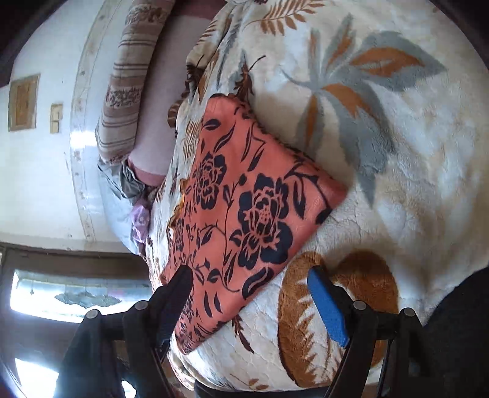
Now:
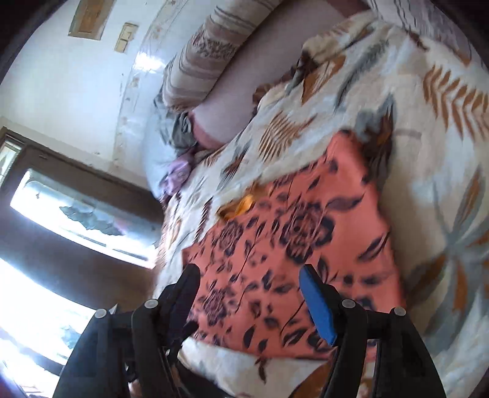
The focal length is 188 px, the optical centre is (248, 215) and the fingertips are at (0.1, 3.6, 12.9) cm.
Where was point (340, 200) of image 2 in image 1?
[223, 139]
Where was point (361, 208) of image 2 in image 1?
[236, 128]
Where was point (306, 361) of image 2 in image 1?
[263, 294]
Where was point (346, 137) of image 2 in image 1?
[216, 99]
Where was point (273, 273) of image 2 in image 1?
[199, 229]
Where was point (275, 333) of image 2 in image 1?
[219, 282]
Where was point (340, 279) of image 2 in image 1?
[237, 185]
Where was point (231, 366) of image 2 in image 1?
[225, 355]
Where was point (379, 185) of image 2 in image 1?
[252, 107]
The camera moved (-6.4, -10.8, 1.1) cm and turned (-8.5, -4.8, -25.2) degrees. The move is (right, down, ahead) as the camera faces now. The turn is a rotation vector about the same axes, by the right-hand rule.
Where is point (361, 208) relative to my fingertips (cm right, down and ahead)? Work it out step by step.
Same point in image 1: (236, 128)
Lens distortion: too large to triangulate
Depth by eye ≈ 15.5 cm
Right of the camera ≈ 10.8 cm
Down from the camera ≈ -0.7 cm
Offset = (right, down, depth) − fingertips = (10.8, -0.7, 15.5) − (0.1, 3.6, 12.9) = (10.7, -4.3, 2.6) cm
Between the fingers? no
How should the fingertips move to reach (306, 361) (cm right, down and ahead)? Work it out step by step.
Same point in image 1: (263, 294)
Lens distortion: too large to triangulate
Depth by eye ≈ 15.6 cm
Right of the camera ≈ 6.5 cm
Down from the camera ≈ 16.3 cm
Offset = (right, down, depth) − fingertips = (6.5, 16.3, 15.6) − (0.1, 3.6, 12.9) = (6.4, 12.7, 2.7) cm
Between the fingers? no
